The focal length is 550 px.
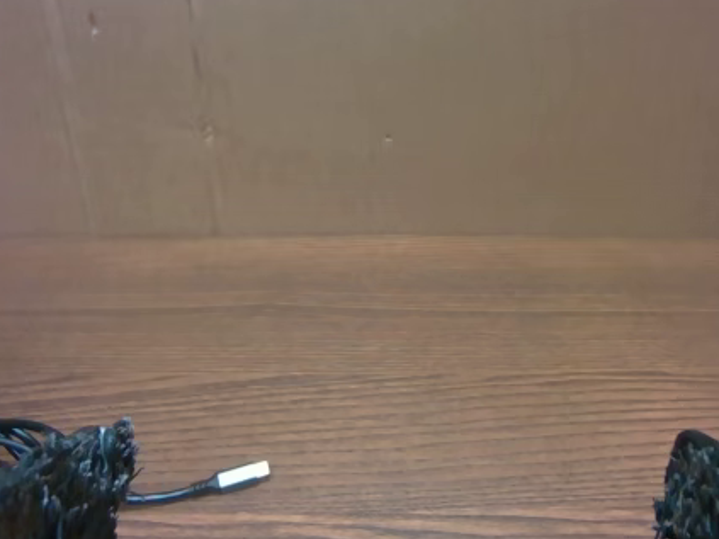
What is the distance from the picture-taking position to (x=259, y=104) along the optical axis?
0.580 meters

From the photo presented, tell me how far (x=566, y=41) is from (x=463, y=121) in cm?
12.9

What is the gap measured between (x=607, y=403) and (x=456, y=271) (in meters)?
0.216

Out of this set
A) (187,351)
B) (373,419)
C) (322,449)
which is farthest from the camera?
(187,351)

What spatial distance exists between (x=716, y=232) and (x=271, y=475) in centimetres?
57.3

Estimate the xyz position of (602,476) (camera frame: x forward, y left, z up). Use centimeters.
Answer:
(31.4, -14.2, -12.1)

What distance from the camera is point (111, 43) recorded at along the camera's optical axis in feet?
1.841

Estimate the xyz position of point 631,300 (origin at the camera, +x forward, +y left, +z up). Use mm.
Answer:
(489, -251, -28)

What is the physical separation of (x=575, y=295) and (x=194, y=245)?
40.4 cm

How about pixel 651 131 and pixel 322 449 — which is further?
pixel 651 131

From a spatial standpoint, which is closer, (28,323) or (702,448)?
(702,448)

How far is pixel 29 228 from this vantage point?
656mm

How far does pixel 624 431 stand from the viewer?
34.5 cm

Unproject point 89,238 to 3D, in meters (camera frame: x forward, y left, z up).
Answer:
(0.644, 0.303, 0.035)

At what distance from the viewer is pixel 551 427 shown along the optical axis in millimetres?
351

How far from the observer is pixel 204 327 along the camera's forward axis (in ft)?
1.548

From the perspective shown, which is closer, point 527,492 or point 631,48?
point 527,492

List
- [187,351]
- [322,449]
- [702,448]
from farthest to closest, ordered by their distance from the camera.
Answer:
1. [187,351]
2. [322,449]
3. [702,448]

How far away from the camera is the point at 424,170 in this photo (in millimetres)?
600

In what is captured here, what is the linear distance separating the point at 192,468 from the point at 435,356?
0.188 meters

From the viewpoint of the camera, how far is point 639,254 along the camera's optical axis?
572 millimetres

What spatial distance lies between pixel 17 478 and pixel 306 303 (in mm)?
429

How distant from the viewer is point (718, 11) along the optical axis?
51.0cm
